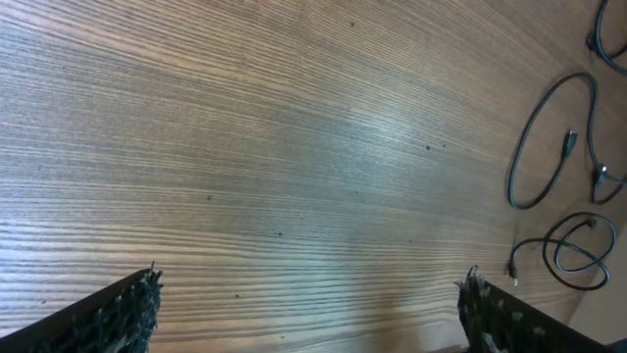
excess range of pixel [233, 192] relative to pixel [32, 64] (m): 0.085
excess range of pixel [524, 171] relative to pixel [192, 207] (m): 0.208
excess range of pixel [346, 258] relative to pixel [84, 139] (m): 0.150
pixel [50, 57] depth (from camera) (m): 0.187
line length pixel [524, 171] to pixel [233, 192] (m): 0.427
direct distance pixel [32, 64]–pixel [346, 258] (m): 0.309
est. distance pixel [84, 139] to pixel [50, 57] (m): 0.051
